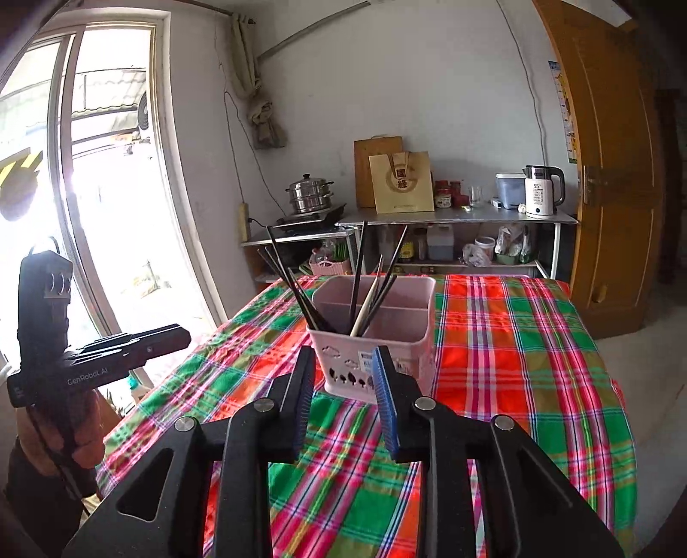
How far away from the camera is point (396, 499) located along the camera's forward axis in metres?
0.198

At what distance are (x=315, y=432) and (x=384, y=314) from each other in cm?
17.3

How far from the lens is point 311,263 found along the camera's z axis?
1.469 meters

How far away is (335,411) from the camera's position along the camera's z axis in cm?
32.2

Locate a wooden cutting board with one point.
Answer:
(365,168)

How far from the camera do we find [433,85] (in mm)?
1159

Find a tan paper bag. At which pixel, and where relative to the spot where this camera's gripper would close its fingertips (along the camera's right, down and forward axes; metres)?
[402,183], offset (0.312, -0.581, 1.142)

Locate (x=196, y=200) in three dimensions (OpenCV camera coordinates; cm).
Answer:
(-79.3, -48.0, 123.7)

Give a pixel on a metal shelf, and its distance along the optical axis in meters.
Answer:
(455, 219), 1.073 meters

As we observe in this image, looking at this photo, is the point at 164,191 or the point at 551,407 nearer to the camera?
the point at 551,407

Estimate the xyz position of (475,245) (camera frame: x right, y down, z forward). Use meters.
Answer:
(0.785, -0.251, 1.396)

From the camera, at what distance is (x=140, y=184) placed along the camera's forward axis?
2.239m

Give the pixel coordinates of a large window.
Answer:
(99, 180)

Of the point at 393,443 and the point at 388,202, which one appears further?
the point at 388,202

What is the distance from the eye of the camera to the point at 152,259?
3.052 meters

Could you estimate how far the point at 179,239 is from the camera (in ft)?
4.200

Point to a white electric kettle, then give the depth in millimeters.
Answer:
[541, 191], 853 millimeters

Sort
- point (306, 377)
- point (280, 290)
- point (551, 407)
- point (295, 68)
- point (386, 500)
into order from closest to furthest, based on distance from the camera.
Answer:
point (306, 377)
point (386, 500)
point (551, 407)
point (280, 290)
point (295, 68)

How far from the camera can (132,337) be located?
179mm

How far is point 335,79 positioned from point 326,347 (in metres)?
1.758

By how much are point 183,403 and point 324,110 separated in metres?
1.768

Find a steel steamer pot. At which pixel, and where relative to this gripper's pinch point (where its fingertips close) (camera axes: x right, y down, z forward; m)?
(310, 193), offset (-0.178, -0.576, 1.311)

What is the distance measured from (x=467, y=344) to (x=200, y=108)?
168.8 cm
